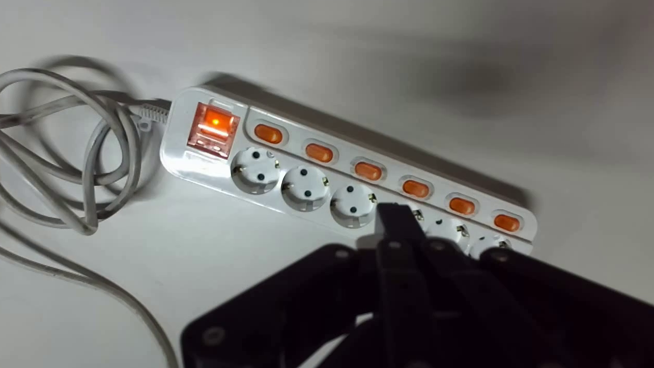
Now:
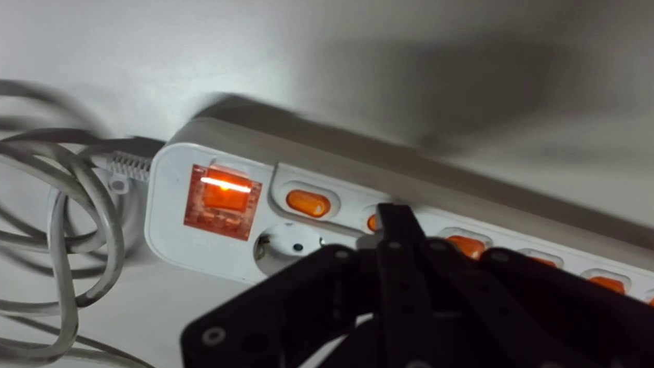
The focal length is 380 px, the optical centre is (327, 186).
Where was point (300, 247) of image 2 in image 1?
[262, 177]
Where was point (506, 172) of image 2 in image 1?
[398, 133]
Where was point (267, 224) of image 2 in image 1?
[241, 147]
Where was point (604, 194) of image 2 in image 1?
[462, 152]
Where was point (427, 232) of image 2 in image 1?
[344, 160]
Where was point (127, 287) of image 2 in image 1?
[130, 221]
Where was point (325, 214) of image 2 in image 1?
[279, 142]
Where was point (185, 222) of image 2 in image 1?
[187, 144]
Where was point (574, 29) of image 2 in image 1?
[425, 43]
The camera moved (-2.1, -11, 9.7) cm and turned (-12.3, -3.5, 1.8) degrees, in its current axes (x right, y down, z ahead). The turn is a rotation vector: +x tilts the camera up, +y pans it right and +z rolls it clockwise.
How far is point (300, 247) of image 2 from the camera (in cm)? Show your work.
Match in image 1: (262, 177)
Lens distortion: small
With the camera's turn undone = (262, 177) rotated by (12.3, 3.5, -1.8) degrees = (283, 96)
Shift in y = 96 − 247 = -151 px
Pixels from centre = 96 − 186 = -90 px
Depth = (focal length × move down − pixels from centre × move ahead) ÷ shift = (380 × (-11) − (-90) × 9.7) ÷ (-151) = (-4180 − (-873)) ÷ (-151) = -3307 ÷ (-151) = 21.9 cm
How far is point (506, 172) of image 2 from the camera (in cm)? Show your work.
Match in image 1: (398, 133)
Lens distortion: small
With the camera's turn undone = (398, 133) rotated by (12.3, 3.5, -1.8) degrees = (424, 42)
Shift in y = 42 − 172 = -130 px
Pixels from centre = 42 − 186 = -144 px
Depth = (focal length × move down − pixels from centre × move ahead) ÷ shift = (380 × (-11) − (-144) × 9.7) ÷ (-130) = (-4180 − (-1396.8)) ÷ (-130) = -2783.2 ÷ (-130) = 21.4 cm
